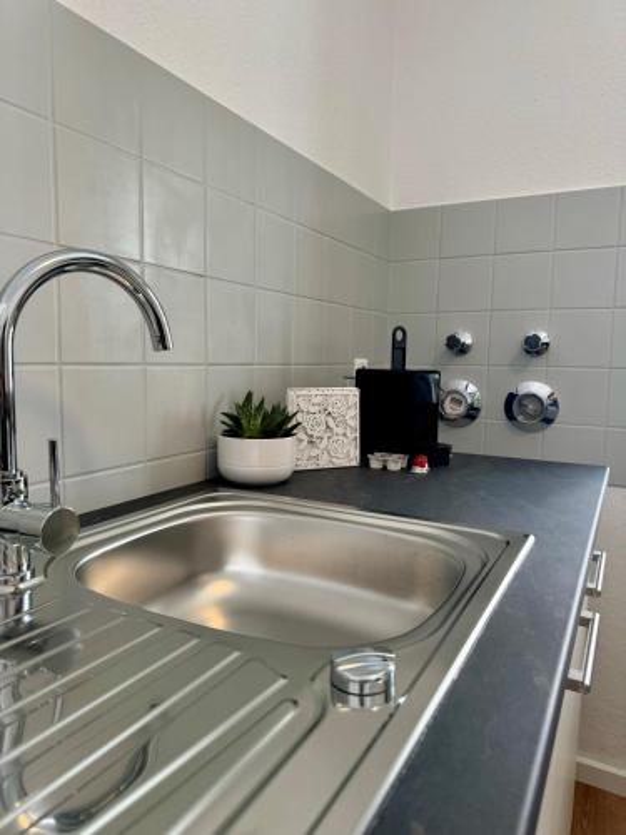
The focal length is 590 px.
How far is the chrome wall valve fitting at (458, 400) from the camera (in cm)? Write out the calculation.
Edge pixels: (460, 379), (460, 426)
Physical span ≈ 12.8 cm
Span in pixels = 426 − 379 = 47 px
Depth = focal length × physical span / span in pixels = 590 × 12.8 / 47 = 160.7 cm
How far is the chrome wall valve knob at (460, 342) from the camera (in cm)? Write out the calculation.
Edge pixels: (444, 343), (473, 343)
Physical span ≈ 7.8 cm
Span in pixels = 473 − 444 = 29 px
Depth = focal length × physical span / span in pixels = 590 × 7.8 / 29 = 158.7 cm
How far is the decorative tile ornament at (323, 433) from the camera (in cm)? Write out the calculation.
Edge pixels: (322, 386), (322, 469)
Physical span ≈ 16.6 cm
Span in pixels = 469 − 386 = 83 px
Depth = focal length × physical span / span in pixels = 590 × 16.6 / 83 = 118.0 cm
